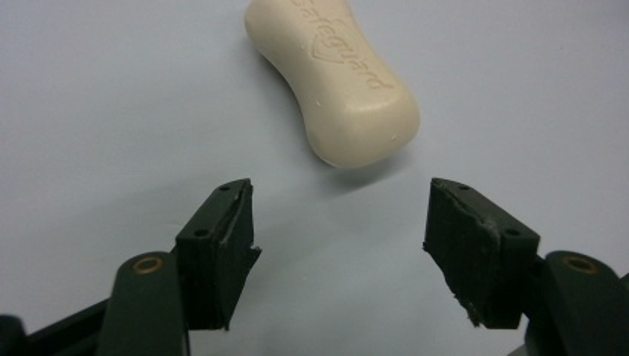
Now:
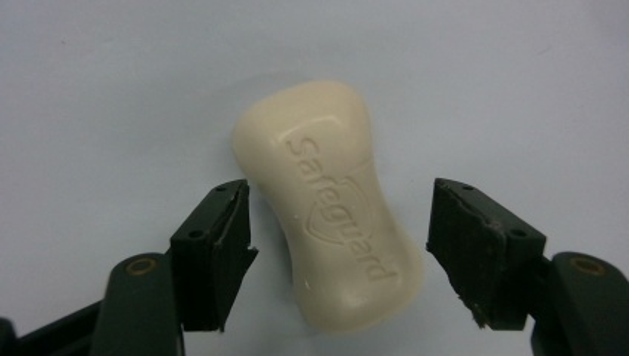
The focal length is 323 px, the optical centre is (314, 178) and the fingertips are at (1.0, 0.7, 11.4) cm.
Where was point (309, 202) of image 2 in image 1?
[311, 34]
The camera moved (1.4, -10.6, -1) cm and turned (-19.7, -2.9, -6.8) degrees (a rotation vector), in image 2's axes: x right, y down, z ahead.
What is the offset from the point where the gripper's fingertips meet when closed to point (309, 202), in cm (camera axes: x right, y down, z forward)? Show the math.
Match in image 1: (311, 34)
Lens distortion: small
With the camera's turn undone = (311, 34) rotated by (19.7, 2.9, 6.8) degrees = (358, -129)
Parallax in y = -129 - 202 = -331 px
Pixels from centre = -129 - 178 = -307 px
Depth = (focal length · move down - pixels from centre · move ahead) / parallax = (323 · (-10.6) - (-307) · (-1)) / (-331) = (-3423.8 - 307) / (-331) = -3730.8 / (-331) = 11.3 cm
Right of the camera = (x - centre x) · depth / focal length = (309 - 314) · 11.3 / 323 = -0.2 cm
Down from the camera = (y - centre y) · depth / focal length = (202 - 178) · 11.3 / 323 = 0.8 cm
Offset = (right, down, depth) - fingertips = (-0.2, 0.8, 11.3) - (1.0, 0.7, 11.4) = (-1.2, 0.1, -0.1) cm
Between the fingers? yes
